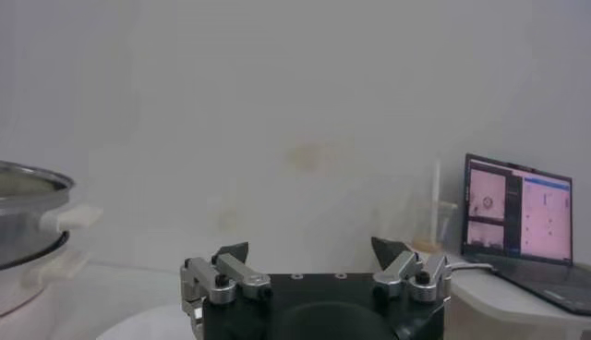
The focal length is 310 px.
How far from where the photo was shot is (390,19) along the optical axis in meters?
0.757

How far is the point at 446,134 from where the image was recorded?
81.8 centimetres

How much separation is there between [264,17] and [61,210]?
568 millimetres

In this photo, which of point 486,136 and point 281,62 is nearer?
point 281,62

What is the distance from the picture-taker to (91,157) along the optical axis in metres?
0.654

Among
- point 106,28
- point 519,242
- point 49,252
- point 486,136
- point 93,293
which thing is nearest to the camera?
point 49,252

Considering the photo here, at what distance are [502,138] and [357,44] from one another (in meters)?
0.496

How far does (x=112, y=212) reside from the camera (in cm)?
67.0

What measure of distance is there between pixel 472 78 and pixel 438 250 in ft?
1.562

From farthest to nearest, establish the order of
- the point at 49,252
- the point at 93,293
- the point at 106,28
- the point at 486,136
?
the point at 486,136, the point at 106,28, the point at 93,293, the point at 49,252

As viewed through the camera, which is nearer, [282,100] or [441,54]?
[282,100]

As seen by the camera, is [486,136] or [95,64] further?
[486,136]

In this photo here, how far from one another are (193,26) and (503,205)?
33.62 inches

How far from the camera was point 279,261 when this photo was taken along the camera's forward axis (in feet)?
2.480

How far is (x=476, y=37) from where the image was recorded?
81.0 cm

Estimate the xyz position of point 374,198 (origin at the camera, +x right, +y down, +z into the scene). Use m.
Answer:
(0.199, 0.059, 0.793)

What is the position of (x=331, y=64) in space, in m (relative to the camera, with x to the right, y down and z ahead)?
(0.081, -0.270, 0.739)

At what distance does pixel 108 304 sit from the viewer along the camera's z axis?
526mm

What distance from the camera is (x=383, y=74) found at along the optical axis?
0.767 meters

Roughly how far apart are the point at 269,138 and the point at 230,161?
0.106 metres

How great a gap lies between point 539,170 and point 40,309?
3.545 ft

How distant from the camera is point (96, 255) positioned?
0.670m

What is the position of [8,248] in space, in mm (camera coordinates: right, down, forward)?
(-295, 74, 307)
